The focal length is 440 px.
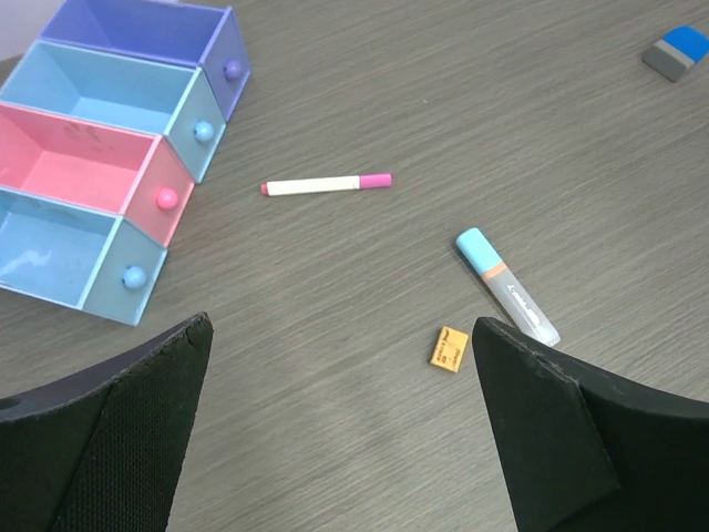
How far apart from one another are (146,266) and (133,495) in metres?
0.302

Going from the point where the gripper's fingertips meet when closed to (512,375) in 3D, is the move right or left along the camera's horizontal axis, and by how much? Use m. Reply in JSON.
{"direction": "right", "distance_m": 0.045}

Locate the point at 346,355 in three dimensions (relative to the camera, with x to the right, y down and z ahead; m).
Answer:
(-0.008, 0.071, 0.359)

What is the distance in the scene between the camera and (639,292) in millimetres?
371

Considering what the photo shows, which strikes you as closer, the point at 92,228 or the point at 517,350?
the point at 517,350

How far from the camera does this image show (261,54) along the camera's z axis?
479mm

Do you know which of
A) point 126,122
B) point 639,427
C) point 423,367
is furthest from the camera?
point 126,122

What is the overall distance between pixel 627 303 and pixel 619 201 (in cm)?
10.0

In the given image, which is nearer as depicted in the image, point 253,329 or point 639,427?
point 639,427

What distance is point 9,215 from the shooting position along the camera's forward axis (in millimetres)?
410

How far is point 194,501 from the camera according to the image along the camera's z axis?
0.322 metres

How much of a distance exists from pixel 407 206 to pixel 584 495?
0.340 metres

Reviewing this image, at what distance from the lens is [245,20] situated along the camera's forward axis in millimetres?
498

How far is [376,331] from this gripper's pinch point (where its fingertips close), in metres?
0.220

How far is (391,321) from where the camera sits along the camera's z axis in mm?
368

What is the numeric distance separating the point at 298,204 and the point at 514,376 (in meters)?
0.324

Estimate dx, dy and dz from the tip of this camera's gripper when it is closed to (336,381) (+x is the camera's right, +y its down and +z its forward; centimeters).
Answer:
(-1.2, 7.3, 20.2)

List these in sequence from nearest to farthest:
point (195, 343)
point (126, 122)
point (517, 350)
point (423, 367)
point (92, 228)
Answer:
point (517, 350), point (195, 343), point (423, 367), point (92, 228), point (126, 122)

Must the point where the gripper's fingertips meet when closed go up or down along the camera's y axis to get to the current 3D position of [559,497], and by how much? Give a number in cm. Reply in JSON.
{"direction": "down", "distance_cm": 3.0}

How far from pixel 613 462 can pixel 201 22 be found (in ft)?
1.571

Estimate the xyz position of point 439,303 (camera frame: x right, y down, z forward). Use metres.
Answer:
(0.072, 0.030, 0.373)

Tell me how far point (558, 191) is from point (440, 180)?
11.2 cm

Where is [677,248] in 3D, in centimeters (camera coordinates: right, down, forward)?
(28.8, -1.8, 38.4)

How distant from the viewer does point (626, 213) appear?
0.398 m

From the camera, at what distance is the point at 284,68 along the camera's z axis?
0.471 metres

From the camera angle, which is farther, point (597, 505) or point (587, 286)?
point (587, 286)

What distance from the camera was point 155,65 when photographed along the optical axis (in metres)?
0.381
